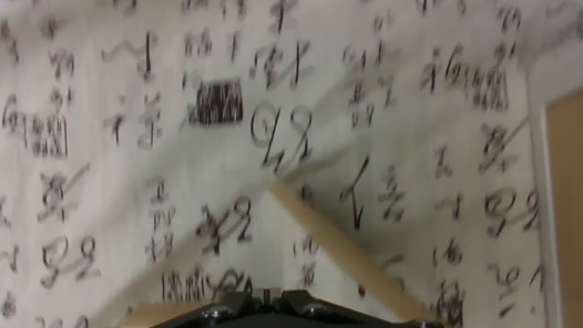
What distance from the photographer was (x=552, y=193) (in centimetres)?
32.6

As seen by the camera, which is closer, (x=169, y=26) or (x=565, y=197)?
(x=565, y=197)

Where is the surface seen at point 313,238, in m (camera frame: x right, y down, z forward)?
(0.014, 0.050, 0.336)

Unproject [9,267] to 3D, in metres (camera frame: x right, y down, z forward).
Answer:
(-0.186, 0.068, 0.327)

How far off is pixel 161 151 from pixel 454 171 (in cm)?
19.8

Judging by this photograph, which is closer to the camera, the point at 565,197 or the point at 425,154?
the point at 565,197

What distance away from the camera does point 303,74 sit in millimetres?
339

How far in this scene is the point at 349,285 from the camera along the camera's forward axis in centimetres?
33.5

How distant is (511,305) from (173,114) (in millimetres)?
259

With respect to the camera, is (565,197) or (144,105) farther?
(144,105)

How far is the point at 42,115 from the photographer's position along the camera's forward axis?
333mm

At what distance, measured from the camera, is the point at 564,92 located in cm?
29.6

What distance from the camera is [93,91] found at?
13.18 inches

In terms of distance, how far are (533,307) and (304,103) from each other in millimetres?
204

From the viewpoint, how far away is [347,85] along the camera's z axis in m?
0.340

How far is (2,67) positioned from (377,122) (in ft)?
0.837

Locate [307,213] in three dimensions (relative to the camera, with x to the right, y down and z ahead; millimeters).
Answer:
(11, 33, 336)

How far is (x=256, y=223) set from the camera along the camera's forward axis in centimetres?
33.5

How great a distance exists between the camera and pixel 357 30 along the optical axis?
1.122 feet

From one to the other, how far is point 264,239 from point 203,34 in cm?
14.5

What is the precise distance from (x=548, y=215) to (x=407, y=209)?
0.291ft
